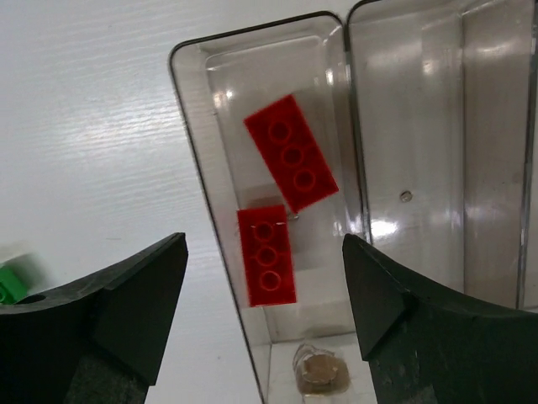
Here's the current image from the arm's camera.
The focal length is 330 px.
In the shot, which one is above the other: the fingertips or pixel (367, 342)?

the fingertips

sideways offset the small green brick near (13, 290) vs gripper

7.3 in left

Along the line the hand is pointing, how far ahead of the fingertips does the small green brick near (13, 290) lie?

0.7 in

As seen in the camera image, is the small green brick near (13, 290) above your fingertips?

no

